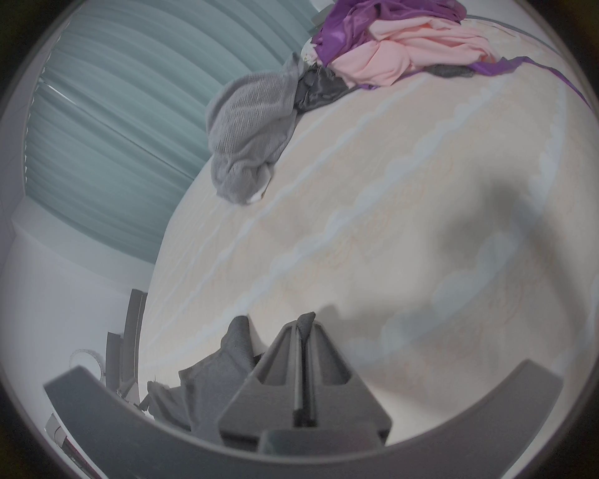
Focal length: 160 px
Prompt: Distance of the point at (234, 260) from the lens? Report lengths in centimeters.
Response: ~17.6 centimeters.

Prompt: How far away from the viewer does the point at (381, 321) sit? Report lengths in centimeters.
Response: ~7.0 centimeters.

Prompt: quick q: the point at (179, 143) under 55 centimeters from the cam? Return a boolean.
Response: False

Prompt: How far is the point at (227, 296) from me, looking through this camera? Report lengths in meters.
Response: ~0.158 meters.

